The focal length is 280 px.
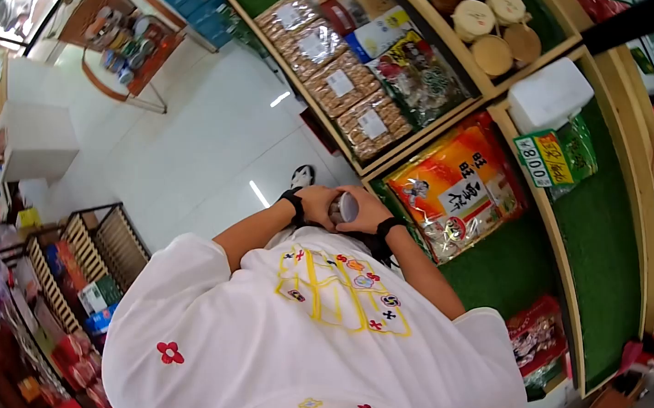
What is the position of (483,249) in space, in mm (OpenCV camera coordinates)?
(734, 213, 1174)

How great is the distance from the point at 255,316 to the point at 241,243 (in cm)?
27.0

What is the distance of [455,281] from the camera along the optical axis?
0.96 m

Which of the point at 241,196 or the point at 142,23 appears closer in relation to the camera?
the point at 142,23

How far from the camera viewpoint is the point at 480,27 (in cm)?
35.4

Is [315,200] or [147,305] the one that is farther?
[315,200]

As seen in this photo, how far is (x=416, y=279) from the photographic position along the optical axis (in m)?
0.53

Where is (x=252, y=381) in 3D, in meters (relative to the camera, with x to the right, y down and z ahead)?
(-0.056, 0.136, 0.179)

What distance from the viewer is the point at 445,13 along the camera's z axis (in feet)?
1.43

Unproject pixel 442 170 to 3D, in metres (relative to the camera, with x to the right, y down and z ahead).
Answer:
(0.351, -0.102, 0.806)

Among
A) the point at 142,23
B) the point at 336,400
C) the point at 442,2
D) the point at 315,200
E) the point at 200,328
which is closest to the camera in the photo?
the point at 336,400

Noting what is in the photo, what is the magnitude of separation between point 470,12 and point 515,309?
115.7 cm

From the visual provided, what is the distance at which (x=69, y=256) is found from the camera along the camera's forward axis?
1174 millimetres

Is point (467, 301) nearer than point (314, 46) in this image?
No

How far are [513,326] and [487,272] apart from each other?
0.891ft

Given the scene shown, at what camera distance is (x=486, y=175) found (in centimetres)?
79.3

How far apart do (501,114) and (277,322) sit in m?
0.56

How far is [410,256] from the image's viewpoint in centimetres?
54.8

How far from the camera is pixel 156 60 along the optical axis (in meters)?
1.10

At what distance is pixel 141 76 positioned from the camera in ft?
3.63

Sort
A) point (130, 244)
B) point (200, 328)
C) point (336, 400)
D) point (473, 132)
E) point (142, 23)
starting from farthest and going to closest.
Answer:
1. point (130, 244)
2. point (142, 23)
3. point (473, 132)
4. point (200, 328)
5. point (336, 400)

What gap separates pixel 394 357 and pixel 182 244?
0.35 m

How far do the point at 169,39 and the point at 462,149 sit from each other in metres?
1.39
